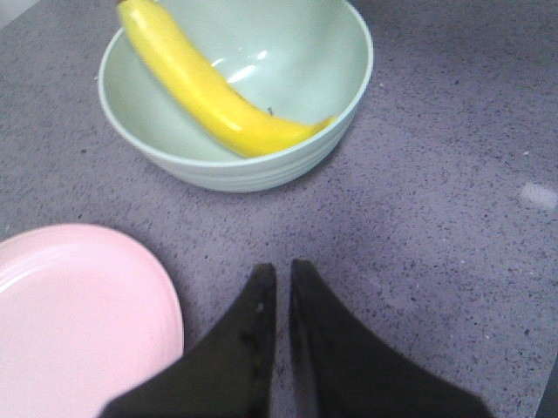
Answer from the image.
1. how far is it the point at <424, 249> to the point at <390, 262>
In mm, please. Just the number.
27
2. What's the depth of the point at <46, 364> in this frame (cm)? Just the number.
28.6
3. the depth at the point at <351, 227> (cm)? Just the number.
32.9
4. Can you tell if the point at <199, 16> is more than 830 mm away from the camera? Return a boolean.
false
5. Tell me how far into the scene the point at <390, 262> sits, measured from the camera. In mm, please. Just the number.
312
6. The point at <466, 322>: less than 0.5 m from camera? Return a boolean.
true
